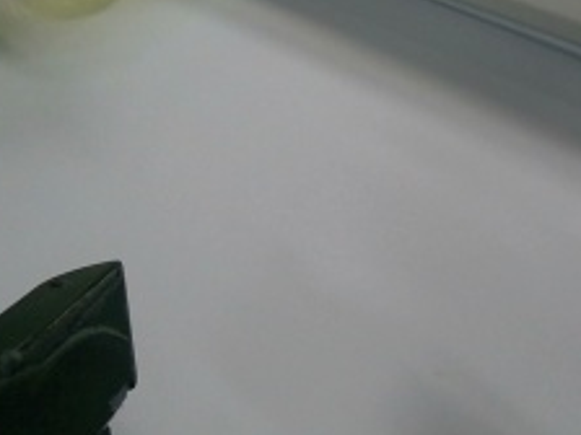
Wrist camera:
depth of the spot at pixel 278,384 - 17 cm
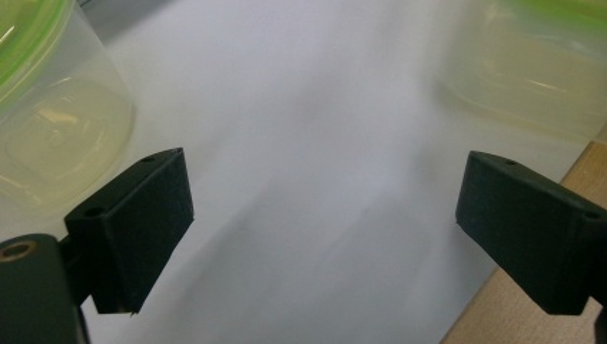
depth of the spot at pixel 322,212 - 12 cm
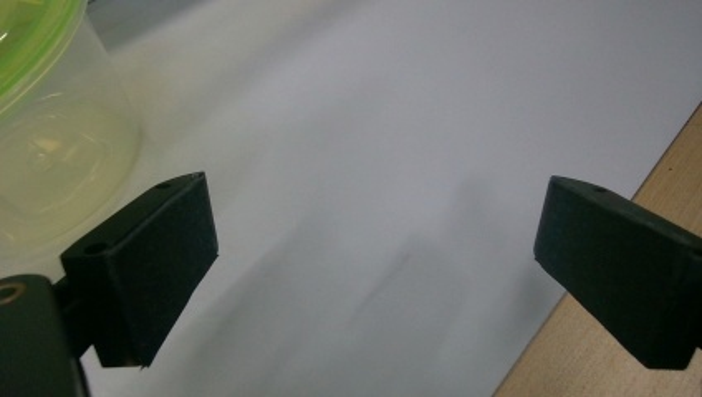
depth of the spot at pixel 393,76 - 16 cm
